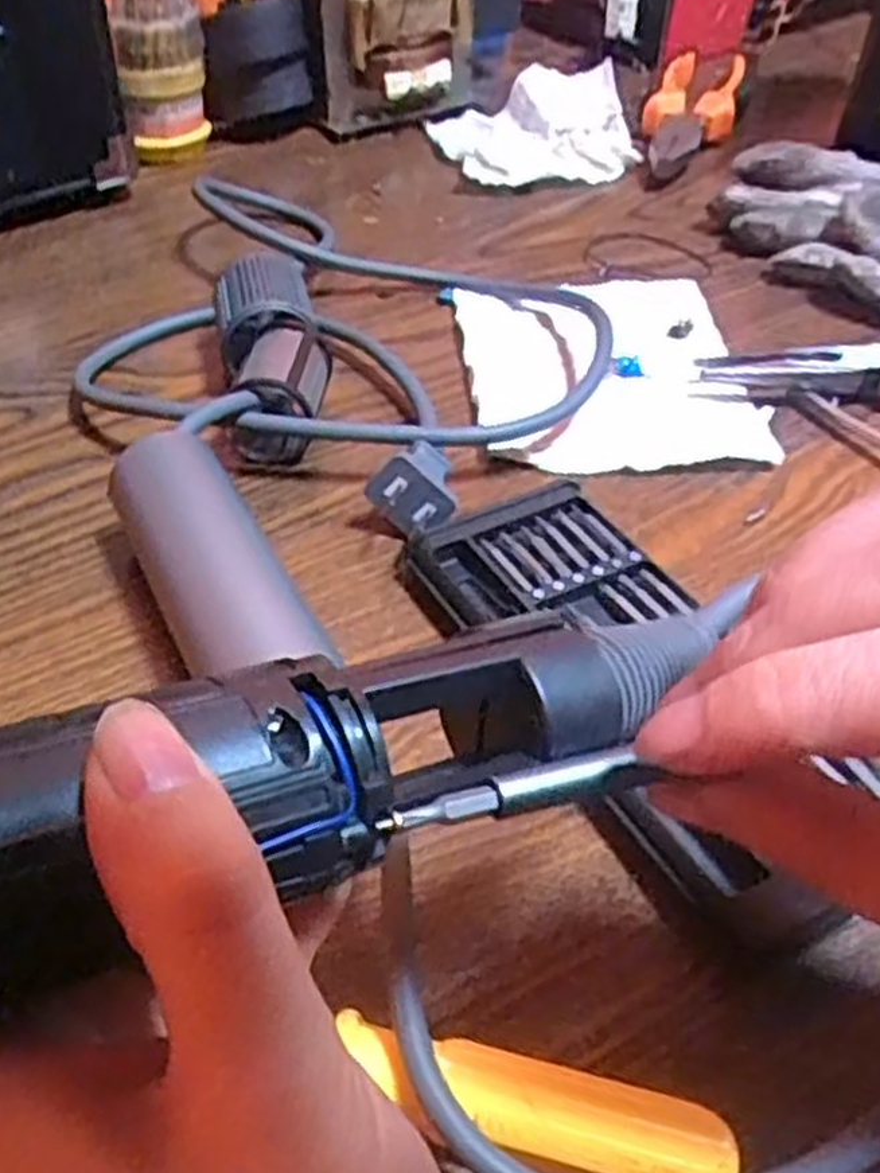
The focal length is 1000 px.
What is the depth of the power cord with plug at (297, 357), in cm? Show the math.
Opposite edges: (194, 198), (614, 354)
Physical size ≈ 17.9 cm
Size in pixels = √((614 − 194)² + (354 − 198)²) = 448 px
Distance = focal length × physical size ÷ size in pixels = 1000 × 17.9 ÷ 448 = 40.0 cm
